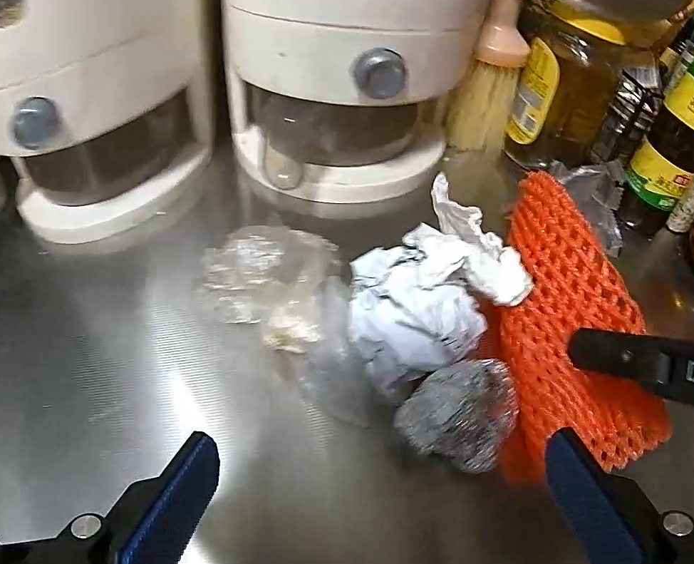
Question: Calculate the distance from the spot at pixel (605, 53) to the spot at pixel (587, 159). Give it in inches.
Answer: I'd say 4.0 in.

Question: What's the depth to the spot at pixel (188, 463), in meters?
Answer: Looks like 0.095 m.

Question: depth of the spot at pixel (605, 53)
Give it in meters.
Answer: 0.226 m, roughly.

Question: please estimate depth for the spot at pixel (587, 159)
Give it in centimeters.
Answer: About 30.8 cm.

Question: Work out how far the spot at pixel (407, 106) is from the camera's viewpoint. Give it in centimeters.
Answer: Its depth is about 25.3 cm.

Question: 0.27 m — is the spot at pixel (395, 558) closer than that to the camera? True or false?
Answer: true

